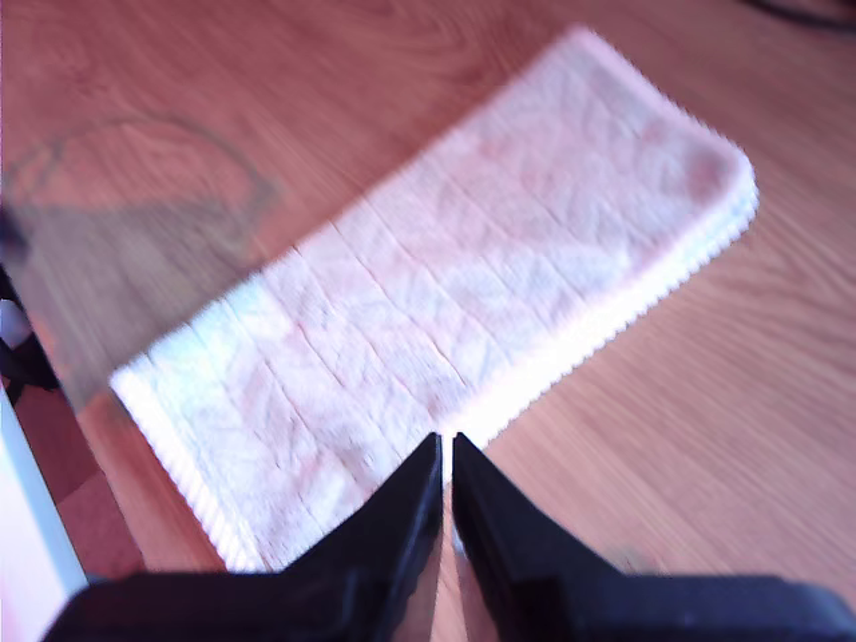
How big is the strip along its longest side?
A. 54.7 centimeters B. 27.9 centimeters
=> B. 27.9 centimeters
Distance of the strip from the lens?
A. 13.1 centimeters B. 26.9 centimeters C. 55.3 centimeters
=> B. 26.9 centimeters
